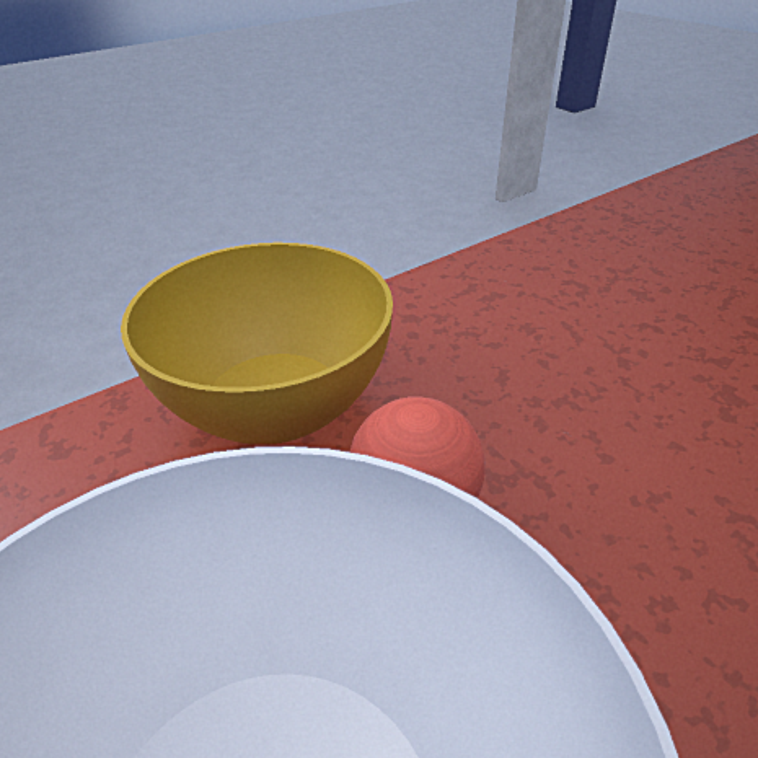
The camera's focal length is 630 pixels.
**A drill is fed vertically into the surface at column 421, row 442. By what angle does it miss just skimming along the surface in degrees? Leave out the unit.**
65

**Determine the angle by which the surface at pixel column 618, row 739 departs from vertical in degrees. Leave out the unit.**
18

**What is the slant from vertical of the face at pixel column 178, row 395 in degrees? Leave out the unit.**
6

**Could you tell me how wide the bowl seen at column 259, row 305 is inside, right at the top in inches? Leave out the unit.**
5.7

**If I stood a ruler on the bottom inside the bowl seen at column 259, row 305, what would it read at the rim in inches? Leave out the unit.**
2.6

